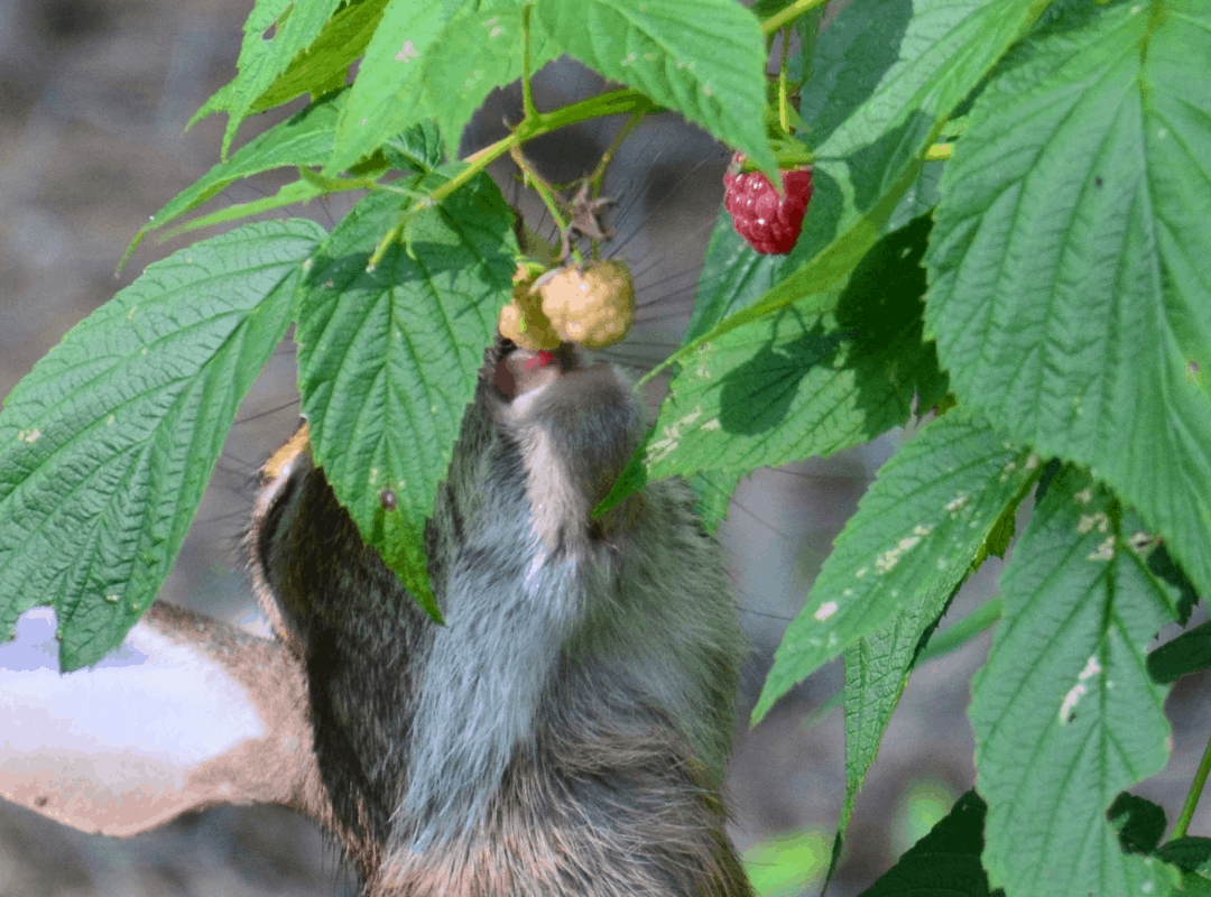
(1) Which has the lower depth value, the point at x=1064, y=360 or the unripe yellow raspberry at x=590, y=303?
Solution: Looking at the point at x=1064, y=360 and the unripe yellow raspberry at x=590, y=303, the camera sits closer to the point at x=1064, y=360.
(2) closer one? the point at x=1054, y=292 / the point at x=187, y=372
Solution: In the depth comparison of the point at x=1054, y=292 and the point at x=187, y=372, the closer one is the point at x=1054, y=292.
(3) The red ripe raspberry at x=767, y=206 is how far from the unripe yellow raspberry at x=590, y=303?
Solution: Measured in 3D, the distance from the unripe yellow raspberry at x=590, y=303 to the red ripe raspberry at x=767, y=206 is 0.029 meters.
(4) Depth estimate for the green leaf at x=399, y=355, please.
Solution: The range from the camera to the green leaf at x=399, y=355 is 0.263 meters.
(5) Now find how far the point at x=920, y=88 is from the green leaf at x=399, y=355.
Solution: The straight-line distance between the green leaf at x=399, y=355 and the point at x=920, y=88 is 0.081 meters.
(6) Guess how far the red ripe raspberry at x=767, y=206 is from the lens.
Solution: Seen from the camera, the red ripe raspberry at x=767, y=206 lies at a depth of 0.273 meters.
